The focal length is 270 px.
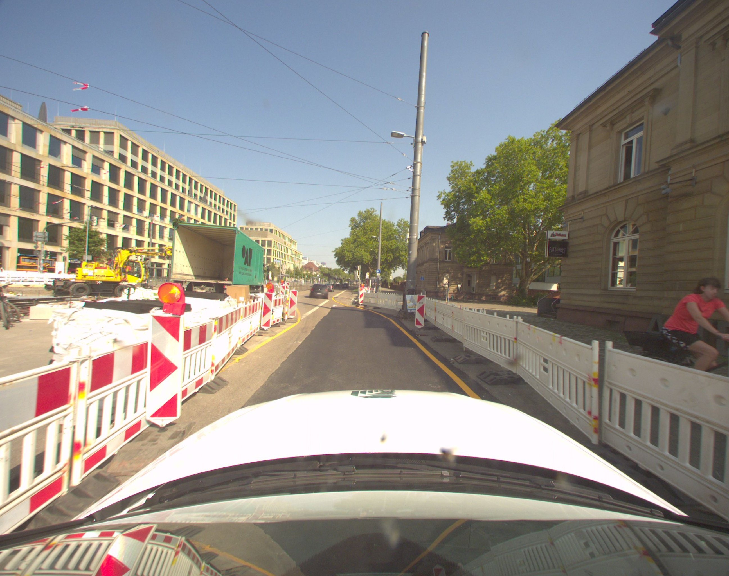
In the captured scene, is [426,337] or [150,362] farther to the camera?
[426,337]

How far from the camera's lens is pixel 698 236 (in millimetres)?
7934

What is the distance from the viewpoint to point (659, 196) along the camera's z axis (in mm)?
9565

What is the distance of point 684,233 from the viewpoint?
829 cm

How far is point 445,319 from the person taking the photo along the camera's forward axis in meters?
8.87

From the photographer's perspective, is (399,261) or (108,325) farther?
(399,261)

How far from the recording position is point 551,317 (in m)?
14.8

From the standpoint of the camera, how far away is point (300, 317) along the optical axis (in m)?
12.2

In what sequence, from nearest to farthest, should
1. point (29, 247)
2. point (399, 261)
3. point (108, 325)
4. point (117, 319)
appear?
point (108, 325) → point (117, 319) → point (29, 247) → point (399, 261)

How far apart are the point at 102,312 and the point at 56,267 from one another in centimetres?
3403

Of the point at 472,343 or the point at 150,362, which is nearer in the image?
the point at 150,362

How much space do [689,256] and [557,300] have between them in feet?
25.7

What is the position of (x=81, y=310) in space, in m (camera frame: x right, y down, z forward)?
(-9.82, 0.82, 9.29)

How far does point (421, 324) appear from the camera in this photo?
30.3 feet

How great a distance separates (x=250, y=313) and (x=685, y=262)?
13035 millimetres

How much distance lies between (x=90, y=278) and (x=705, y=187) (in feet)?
110

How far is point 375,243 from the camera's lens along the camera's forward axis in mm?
54952

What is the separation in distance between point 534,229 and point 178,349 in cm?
4517

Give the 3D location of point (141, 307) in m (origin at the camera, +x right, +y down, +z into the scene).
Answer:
(-9.40, 0.87, 11.26)

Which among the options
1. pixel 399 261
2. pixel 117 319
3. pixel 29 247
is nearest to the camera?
pixel 117 319

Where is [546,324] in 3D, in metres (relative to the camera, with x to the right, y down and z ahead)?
(7.83, 1.69, 12.10)

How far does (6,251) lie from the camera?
3175 centimetres

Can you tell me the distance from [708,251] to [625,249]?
340cm
